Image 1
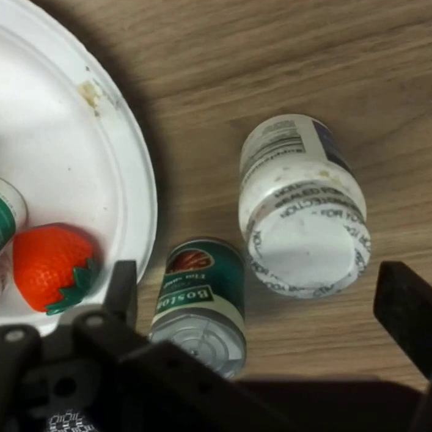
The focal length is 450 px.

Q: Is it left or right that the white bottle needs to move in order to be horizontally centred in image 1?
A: left
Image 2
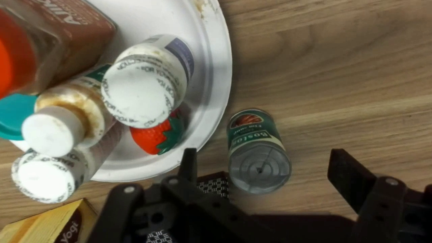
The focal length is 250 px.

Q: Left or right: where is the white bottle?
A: left
